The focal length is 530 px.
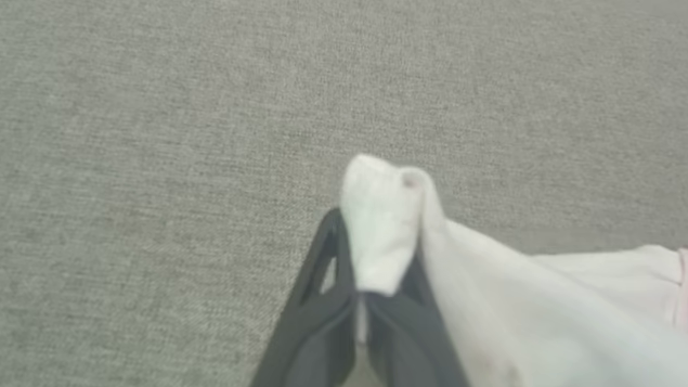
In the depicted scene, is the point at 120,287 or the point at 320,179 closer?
the point at 120,287

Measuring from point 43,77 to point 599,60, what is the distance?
0.799ft

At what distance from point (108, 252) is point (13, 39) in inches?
4.26

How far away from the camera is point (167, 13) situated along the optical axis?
229 mm

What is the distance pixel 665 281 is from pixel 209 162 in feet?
0.50

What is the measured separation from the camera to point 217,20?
0.23 m

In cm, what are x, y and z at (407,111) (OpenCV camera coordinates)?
(2.5, -3.2, 20.7)

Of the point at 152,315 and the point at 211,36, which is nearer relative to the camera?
the point at 152,315

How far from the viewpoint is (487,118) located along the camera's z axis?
0.21 m

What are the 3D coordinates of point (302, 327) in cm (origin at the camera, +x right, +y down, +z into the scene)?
(-0.6, 1.9, 7.4)

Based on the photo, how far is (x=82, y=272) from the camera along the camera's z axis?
0.15 m

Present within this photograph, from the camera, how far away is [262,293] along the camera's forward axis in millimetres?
151

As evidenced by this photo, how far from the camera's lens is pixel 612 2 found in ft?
1.01

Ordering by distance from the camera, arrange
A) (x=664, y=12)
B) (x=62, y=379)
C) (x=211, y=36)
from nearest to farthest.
(x=62, y=379), (x=211, y=36), (x=664, y=12)

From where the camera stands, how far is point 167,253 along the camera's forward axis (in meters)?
0.15

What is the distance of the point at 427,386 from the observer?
66mm

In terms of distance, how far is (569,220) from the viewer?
182 mm

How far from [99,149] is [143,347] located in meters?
0.07

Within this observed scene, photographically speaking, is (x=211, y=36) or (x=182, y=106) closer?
(x=182, y=106)

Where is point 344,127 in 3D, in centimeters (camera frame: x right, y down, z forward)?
(0.0, -2.4, 19.6)

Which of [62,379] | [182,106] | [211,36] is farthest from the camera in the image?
[211,36]

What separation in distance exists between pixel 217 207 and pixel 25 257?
0.05 meters

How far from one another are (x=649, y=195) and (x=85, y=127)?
0.672ft
